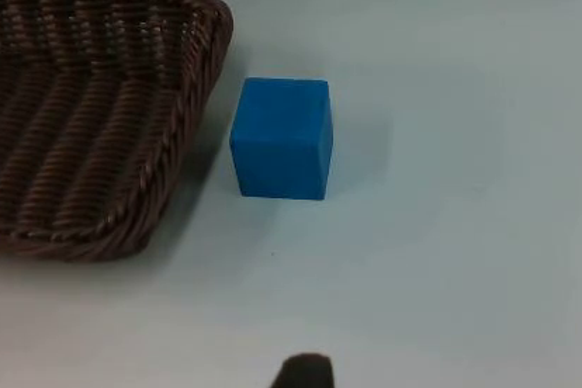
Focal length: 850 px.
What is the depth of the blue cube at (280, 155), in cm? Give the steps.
Actual span ≈ 6.8 cm
Endpoints: (279, 197), (283, 79)
Span in the image = √((283 - 279)² + (197 - 79)²) = 118 px
Distance = focal length × actual span / span in the image = 850 × 6.8 / 118 = 49.0 cm
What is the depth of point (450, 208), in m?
0.487
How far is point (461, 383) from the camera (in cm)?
41.9
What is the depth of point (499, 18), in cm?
58.8
